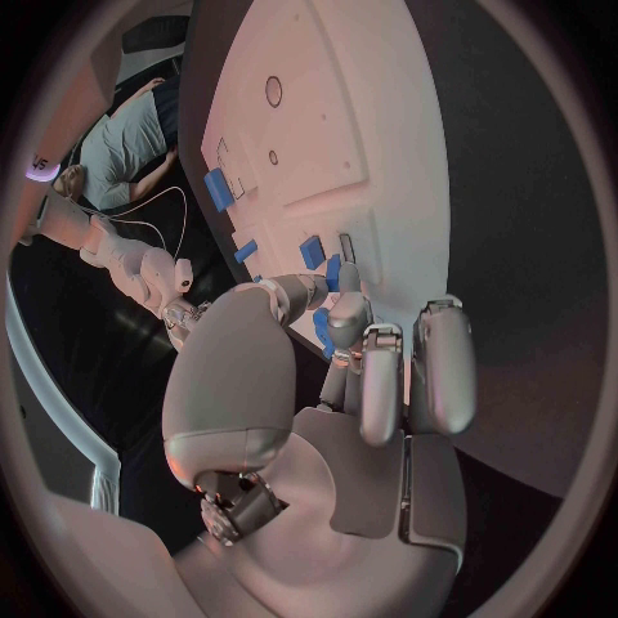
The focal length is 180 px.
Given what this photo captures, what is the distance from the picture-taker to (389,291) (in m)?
0.146

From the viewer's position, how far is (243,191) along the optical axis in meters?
0.196

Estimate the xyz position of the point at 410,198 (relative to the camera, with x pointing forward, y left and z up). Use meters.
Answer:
(0.092, -0.063, 0.057)

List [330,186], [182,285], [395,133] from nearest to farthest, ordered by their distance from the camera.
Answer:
[395,133] → [330,186] → [182,285]

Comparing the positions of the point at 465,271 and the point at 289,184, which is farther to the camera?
the point at 289,184

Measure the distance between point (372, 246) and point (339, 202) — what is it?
40mm

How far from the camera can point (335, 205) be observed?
137mm

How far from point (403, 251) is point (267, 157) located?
0.151 m

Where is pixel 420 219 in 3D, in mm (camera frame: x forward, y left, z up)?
(94, -70, 47)

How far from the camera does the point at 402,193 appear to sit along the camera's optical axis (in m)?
0.094

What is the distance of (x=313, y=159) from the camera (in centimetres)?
11.7

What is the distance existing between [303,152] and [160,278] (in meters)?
0.368

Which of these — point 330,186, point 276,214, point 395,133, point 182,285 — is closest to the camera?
point 395,133

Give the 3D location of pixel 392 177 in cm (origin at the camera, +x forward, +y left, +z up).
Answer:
(9.2, -5.1, 6.8)

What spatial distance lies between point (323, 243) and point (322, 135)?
3.13 inches

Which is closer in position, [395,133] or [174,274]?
[395,133]

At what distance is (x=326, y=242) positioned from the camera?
16.1 cm

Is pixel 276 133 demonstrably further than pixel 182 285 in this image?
No

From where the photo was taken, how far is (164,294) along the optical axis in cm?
30.5

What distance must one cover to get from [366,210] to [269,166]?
0.368 feet

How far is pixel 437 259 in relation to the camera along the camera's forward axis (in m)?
0.099

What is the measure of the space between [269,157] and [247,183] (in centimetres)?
5.9

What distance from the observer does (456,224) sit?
7.9 centimetres
